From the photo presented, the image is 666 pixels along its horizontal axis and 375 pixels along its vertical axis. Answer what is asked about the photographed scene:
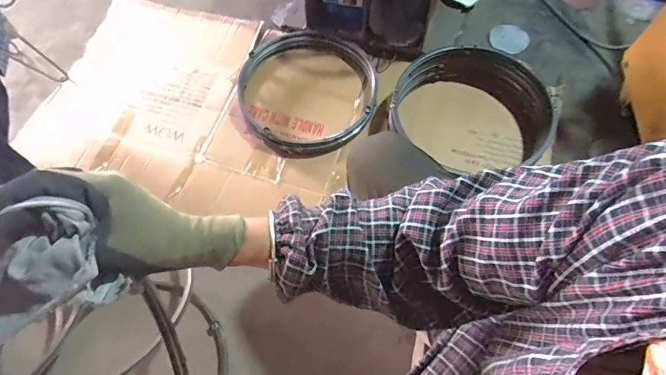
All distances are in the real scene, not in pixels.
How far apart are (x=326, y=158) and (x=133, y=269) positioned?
785 mm

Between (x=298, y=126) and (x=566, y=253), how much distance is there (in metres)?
0.95

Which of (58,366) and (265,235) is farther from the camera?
(58,366)

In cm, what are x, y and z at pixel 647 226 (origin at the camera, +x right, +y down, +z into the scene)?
(17.4, 2.1, 22.0)

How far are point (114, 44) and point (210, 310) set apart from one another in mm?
971

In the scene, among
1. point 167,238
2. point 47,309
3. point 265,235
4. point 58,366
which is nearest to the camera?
point 47,309

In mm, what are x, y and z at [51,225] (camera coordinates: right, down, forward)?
(-202, 27, 285)

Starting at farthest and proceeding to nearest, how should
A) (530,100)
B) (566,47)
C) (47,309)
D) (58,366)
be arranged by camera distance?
(566,47) > (530,100) > (58,366) > (47,309)

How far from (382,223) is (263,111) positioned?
2.806 feet

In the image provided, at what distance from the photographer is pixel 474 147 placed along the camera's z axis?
3.661ft

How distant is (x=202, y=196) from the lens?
3.451ft

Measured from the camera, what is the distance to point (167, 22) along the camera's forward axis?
1336 millimetres

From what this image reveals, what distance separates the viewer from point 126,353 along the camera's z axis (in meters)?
1.00

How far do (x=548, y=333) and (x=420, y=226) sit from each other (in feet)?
0.42

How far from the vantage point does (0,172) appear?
0.93 meters

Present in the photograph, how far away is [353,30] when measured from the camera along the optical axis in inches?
51.00

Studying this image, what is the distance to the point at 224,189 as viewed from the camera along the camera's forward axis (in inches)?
41.59

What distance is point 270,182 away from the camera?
1.07 m

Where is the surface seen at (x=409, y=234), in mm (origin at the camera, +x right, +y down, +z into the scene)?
(70, 43, 364)

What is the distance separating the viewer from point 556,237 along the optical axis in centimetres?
27.1

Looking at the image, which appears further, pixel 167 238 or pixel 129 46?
pixel 129 46

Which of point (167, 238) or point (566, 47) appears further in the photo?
point (566, 47)

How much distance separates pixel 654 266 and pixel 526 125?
1.00 meters
